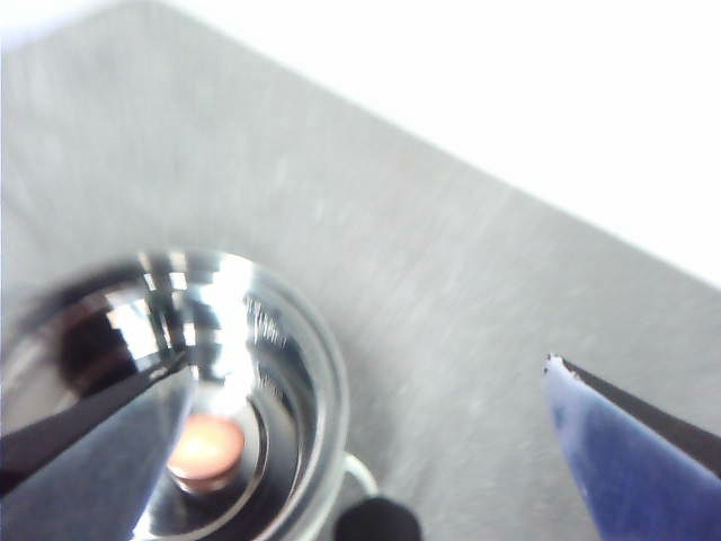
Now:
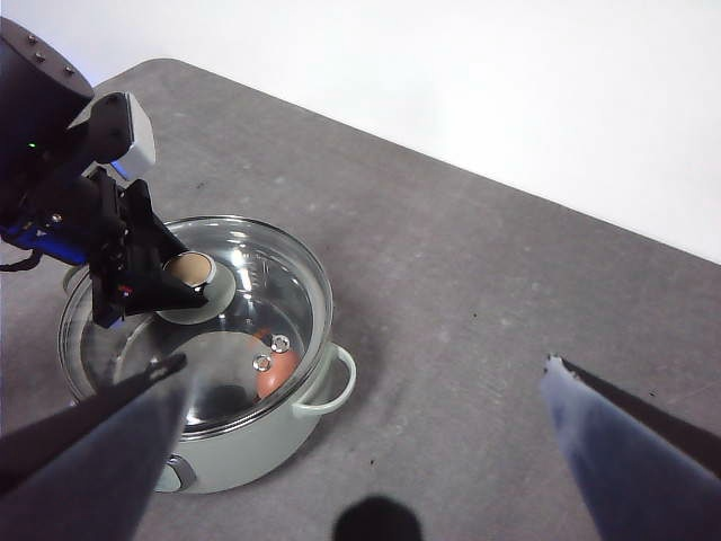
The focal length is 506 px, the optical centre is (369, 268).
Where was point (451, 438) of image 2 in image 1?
out of view
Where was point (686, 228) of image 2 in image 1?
out of view
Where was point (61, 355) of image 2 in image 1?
out of view
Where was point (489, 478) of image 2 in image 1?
out of view
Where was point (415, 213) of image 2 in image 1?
[442, 232]
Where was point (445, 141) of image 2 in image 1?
[483, 142]
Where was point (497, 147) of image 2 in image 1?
[548, 157]
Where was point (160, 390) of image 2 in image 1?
on the gripper
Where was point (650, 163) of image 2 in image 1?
out of view
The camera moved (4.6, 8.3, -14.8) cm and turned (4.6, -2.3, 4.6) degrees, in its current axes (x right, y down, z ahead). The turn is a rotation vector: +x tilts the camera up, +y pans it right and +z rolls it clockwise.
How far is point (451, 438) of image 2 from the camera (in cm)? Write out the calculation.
Same point in image 1: out of view, so can't triangulate
Depth ~ 55.1 cm
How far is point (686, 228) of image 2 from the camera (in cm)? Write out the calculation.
Same point in image 1: out of view, so can't triangulate
Depth ~ 75.1 cm
